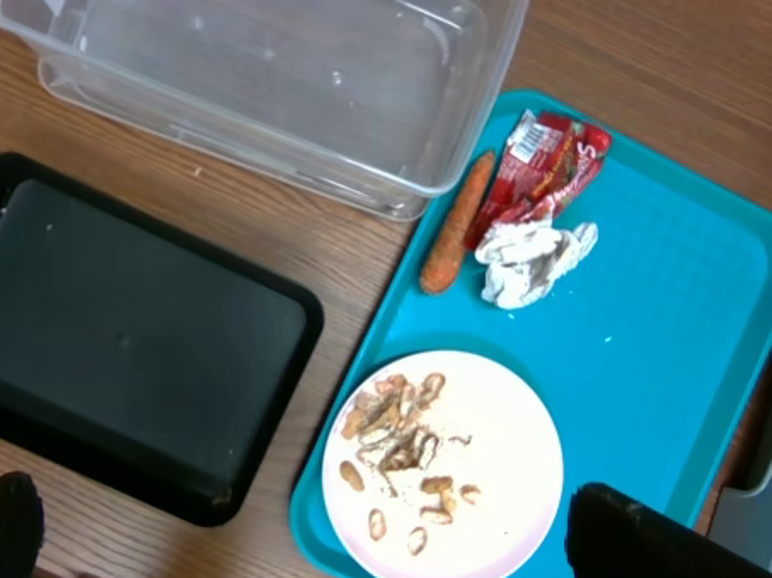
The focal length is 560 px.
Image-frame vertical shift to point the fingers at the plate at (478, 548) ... Down.
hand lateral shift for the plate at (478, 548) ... 13.5 cm to the right.
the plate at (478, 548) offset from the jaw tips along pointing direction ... 23.6 cm.
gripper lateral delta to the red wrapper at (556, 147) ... 19.8 cm to the right.
